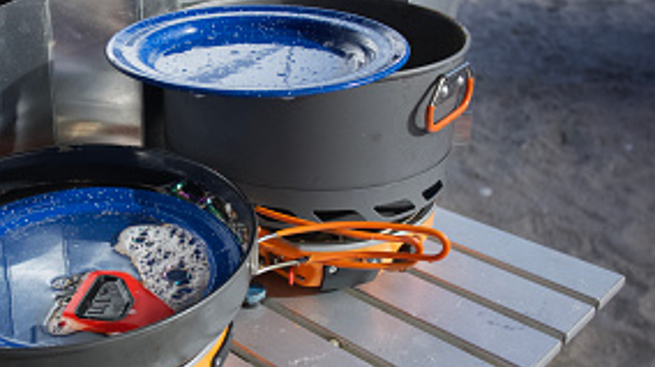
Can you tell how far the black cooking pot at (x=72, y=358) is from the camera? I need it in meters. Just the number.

0.651

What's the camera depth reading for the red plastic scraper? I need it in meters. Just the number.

0.739

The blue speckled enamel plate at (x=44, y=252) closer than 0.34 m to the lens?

no

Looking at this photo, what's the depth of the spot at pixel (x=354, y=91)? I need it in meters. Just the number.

0.795

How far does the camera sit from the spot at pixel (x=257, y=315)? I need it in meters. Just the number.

0.863

